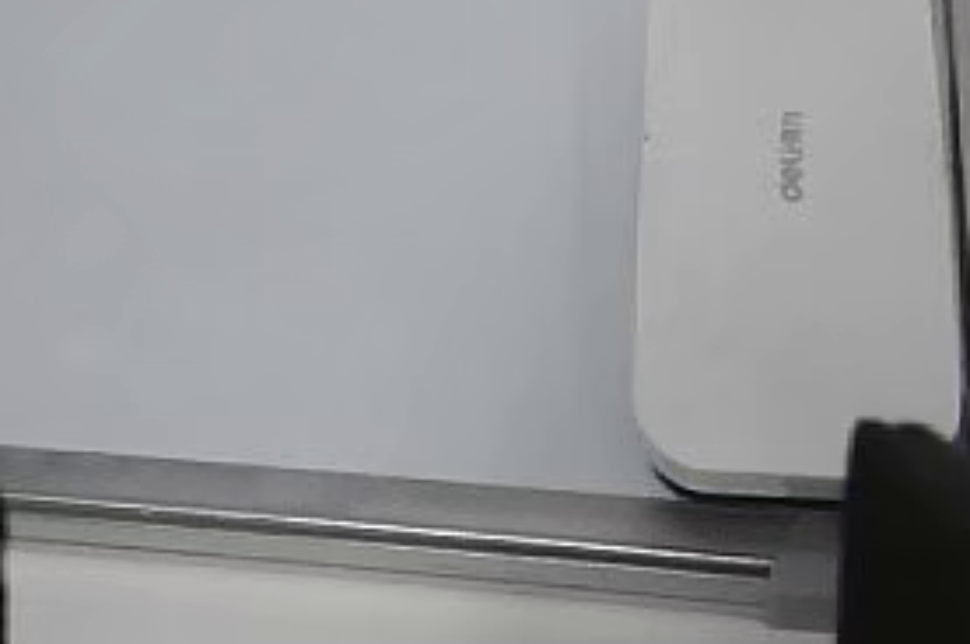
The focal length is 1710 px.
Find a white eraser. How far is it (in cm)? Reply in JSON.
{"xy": [796, 250], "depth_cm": 34.5}
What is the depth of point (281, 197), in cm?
40.8
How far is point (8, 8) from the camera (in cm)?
45.1
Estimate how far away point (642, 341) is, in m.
0.337
